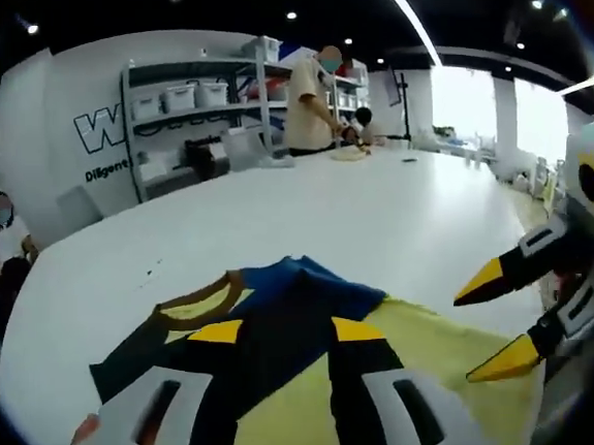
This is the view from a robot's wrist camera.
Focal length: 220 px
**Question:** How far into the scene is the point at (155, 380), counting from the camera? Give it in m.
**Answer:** around 0.04 m

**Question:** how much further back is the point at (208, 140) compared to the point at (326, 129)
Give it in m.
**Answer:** around 1.04 m

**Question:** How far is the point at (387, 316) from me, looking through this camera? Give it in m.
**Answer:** around 0.22 m

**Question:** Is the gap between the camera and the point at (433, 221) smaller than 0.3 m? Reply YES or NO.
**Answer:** NO

